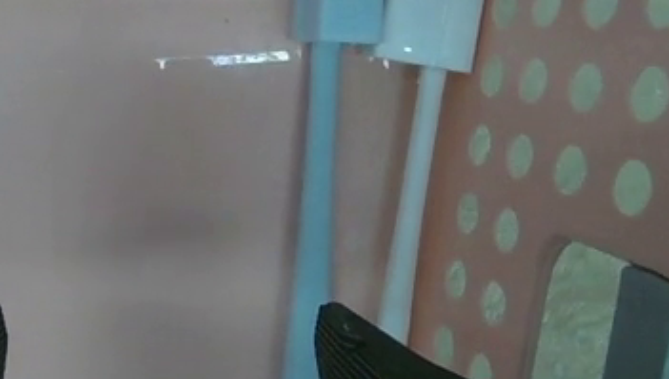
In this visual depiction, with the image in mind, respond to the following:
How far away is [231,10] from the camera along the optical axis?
0.183 m

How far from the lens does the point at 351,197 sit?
19.7 cm

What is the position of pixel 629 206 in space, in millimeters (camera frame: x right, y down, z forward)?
(45, 2, 141)

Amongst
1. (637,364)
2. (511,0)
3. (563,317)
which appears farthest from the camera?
(563,317)

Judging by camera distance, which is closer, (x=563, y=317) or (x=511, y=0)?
(x=511, y=0)

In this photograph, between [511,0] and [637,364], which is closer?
[637,364]

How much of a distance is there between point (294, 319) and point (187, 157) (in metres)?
0.045

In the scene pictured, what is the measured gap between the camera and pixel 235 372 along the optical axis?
199 mm

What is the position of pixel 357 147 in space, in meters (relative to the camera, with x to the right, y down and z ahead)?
(0.004, -0.010, 0.195)

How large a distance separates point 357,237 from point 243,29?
2.17 inches

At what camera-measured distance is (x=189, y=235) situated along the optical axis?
0.624ft

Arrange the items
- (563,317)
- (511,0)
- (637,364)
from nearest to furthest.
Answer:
1. (637,364)
2. (511,0)
3. (563,317)

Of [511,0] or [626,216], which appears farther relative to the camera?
[511,0]

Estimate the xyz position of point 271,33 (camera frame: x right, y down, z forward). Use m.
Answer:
(-0.015, -0.035, 0.186)

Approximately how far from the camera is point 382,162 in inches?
7.76

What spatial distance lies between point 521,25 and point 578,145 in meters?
0.031

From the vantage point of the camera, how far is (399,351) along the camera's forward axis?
11.8 centimetres

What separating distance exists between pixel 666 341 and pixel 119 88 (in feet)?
0.376

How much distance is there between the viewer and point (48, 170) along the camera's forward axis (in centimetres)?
17.9

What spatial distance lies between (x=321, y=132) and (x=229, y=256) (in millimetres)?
36

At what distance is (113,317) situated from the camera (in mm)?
189

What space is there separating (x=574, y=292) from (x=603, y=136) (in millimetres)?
82

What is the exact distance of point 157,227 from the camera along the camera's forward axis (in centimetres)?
18.8
